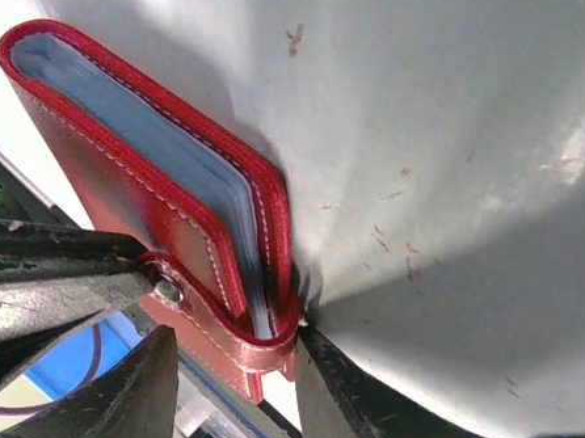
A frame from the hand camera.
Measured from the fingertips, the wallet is fifty-eight millimetres away.
